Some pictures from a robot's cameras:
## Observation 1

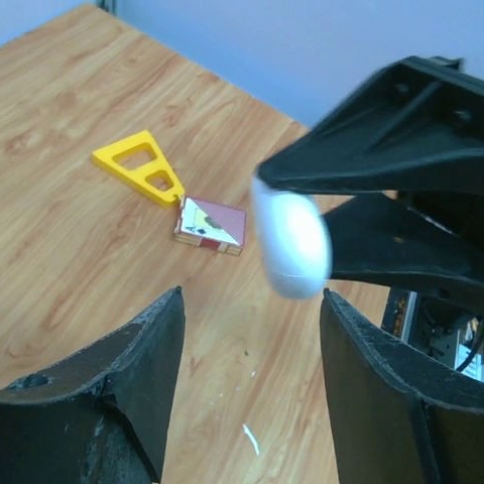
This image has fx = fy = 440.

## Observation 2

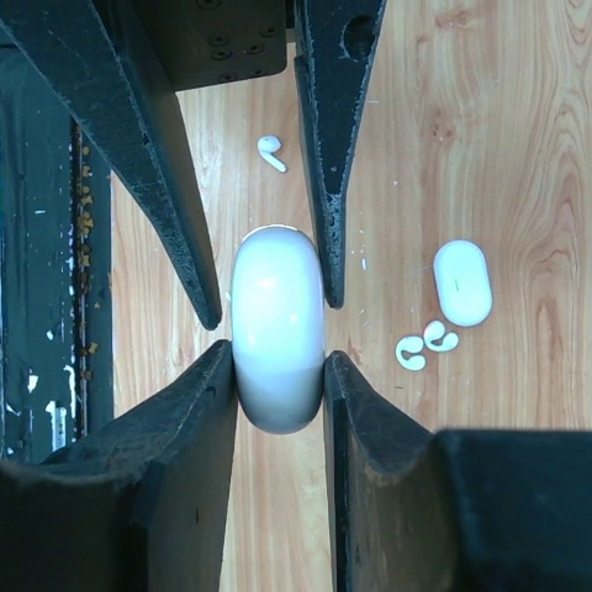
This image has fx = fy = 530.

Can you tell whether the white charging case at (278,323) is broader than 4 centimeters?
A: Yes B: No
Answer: B: No
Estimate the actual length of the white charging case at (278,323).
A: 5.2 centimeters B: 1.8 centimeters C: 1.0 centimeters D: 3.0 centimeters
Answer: A: 5.2 centimeters
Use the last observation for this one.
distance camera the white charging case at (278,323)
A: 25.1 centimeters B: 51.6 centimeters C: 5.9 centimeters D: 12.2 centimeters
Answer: D: 12.2 centimeters
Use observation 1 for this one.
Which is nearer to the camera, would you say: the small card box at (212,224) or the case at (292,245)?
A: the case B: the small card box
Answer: A: the case
